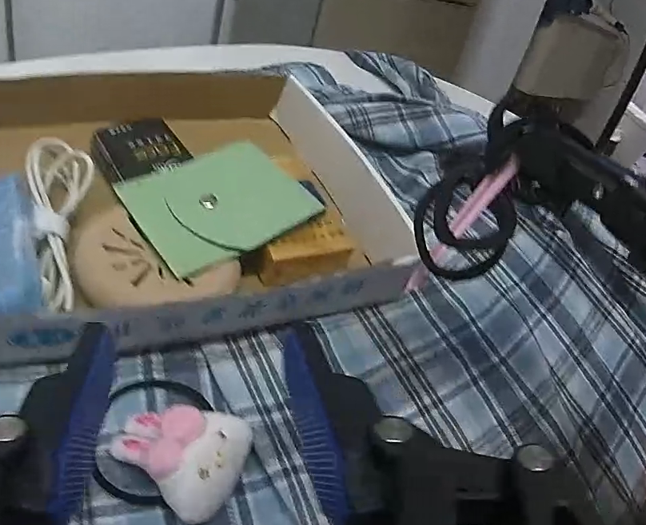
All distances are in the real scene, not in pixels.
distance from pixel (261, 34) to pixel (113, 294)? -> 1259 mm
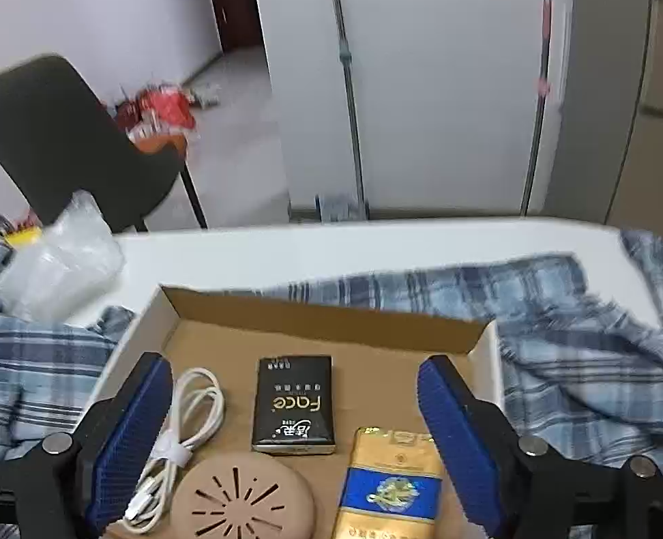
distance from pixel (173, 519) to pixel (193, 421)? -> 67 mm
